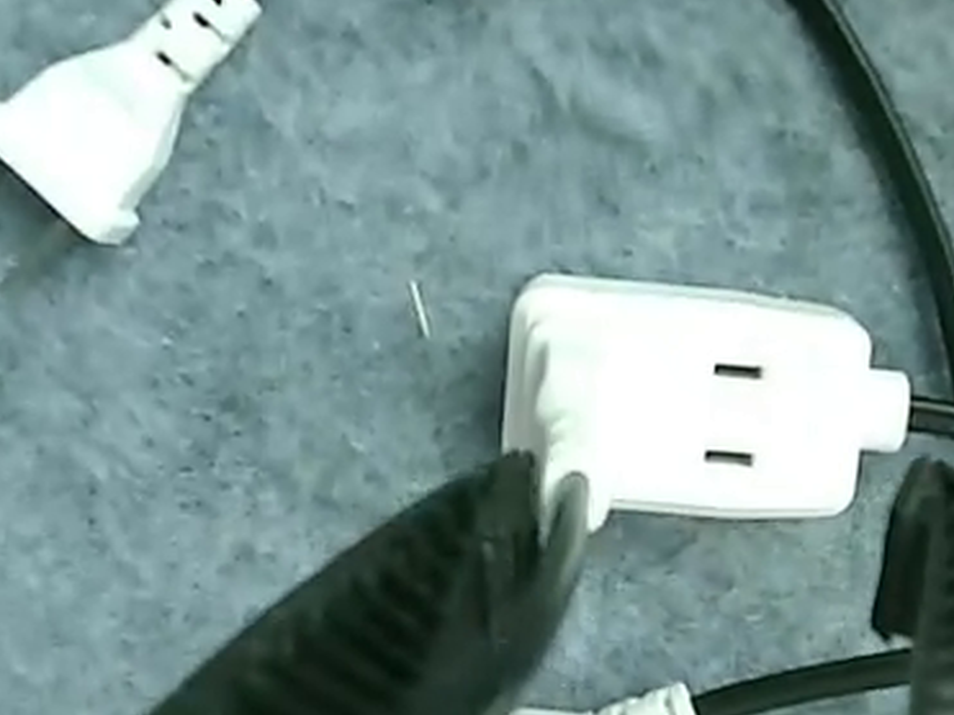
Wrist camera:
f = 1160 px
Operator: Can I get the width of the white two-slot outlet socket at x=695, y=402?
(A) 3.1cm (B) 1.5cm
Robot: (A)
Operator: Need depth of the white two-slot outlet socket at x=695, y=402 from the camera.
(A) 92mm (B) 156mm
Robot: (B)
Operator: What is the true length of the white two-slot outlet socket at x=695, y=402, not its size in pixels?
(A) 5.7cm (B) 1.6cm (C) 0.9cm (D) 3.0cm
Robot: (A)
